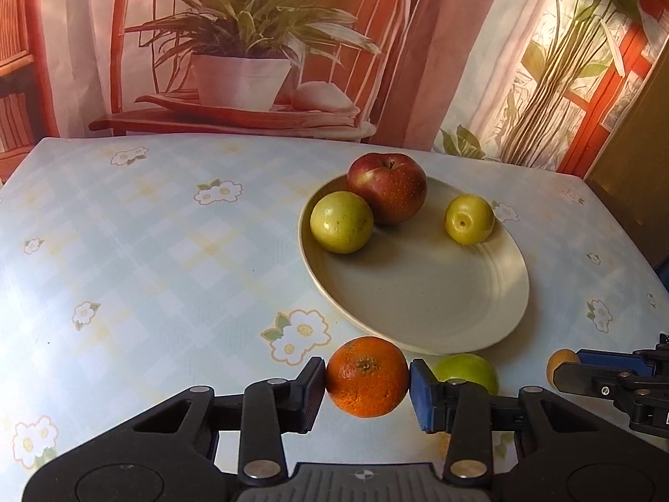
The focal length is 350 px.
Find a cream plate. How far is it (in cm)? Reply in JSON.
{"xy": [425, 292], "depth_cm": 27.6}
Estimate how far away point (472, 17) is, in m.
0.38
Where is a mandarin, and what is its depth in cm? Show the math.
Location: (368, 372)
Edges: (367, 336), (367, 417)
Apparent span = 417 − 336 = 81 px
Actual span ≈ 3.5 cm
Depth = focal length × actual span / apparent span = 350 × 3.5 / 81 = 15.1 cm
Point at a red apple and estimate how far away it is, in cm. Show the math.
Location: (391, 182)
Edges: (364, 154), (414, 214)
Apparent span = √((414 − 364)² + (214 − 154)²) = 78 px
Actual span ≈ 6.5 cm
Depth = focal length × actual span / apparent span = 350 × 6.5 / 78 = 29.2 cm
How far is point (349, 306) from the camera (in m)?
0.25
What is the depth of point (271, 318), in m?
0.23
